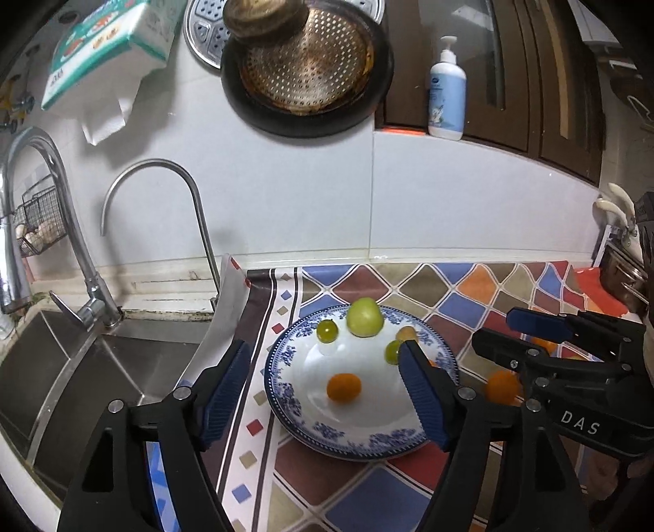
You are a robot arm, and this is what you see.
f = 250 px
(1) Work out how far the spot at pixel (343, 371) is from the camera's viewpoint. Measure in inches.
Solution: ~10.6 inches
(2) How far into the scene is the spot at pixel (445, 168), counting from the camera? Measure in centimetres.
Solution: ~33.0 centimetres
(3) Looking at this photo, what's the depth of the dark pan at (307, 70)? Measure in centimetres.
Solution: ~22.1 centimetres
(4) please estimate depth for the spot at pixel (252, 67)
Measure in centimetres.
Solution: ~21.4 centimetres
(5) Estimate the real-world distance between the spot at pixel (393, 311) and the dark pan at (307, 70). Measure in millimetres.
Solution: ~337 millimetres
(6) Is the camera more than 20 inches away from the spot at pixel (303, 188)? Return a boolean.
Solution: false
